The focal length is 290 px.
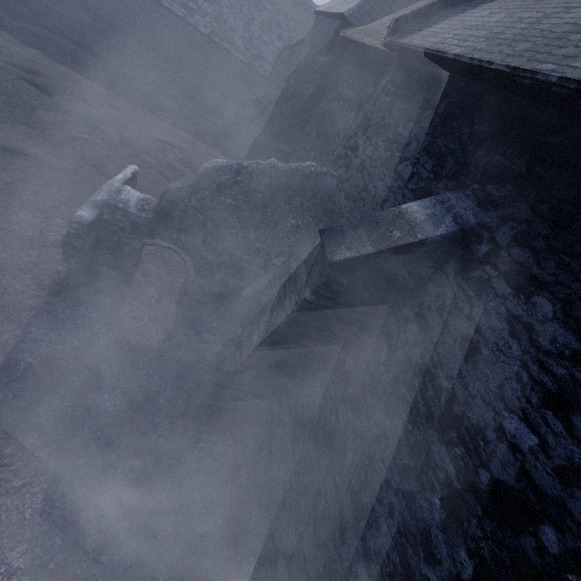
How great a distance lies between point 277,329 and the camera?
3.71 metres

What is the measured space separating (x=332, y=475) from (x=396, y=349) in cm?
164

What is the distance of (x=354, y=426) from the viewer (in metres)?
3.34

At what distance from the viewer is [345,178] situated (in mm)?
5742

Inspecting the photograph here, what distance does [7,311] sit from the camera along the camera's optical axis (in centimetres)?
543

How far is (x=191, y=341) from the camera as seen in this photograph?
7.11 m

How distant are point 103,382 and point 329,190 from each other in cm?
582

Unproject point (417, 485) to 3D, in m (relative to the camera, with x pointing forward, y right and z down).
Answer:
(2.50, 1.09, 1.68)

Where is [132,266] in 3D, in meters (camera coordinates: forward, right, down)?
(7.30, -3.98, -0.60)

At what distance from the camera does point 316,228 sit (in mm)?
6125

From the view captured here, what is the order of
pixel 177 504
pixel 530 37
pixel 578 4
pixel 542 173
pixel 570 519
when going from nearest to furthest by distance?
1. pixel 570 519
2. pixel 542 173
3. pixel 530 37
4. pixel 578 4
5. pixel 177 504

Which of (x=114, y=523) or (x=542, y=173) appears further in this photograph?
(x=114, y=523)

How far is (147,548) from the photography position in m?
4.36

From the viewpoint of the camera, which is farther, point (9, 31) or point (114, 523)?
point (9, 31)

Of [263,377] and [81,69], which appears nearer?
[263,377]

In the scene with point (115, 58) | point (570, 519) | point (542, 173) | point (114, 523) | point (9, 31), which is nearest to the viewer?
point (570, 519)

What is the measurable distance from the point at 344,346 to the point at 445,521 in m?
2.08

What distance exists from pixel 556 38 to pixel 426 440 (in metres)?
3.87

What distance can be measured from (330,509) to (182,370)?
440 cm

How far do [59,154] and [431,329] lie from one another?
11434mm

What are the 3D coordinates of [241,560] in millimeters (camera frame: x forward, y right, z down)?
(4348, -727, 4042)

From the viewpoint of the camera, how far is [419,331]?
119 inches

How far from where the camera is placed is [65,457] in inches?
179
